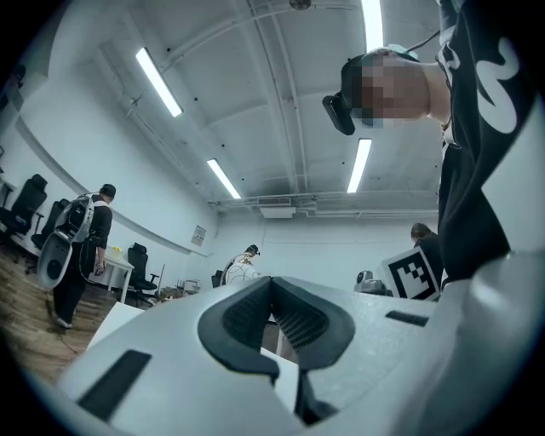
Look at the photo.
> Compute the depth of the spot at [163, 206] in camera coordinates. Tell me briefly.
Around 243 centimeters.
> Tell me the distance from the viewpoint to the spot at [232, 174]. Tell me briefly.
I'd estimate 305 centimeters.
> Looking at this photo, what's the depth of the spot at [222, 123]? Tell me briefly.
It's about 199 centimeters away.
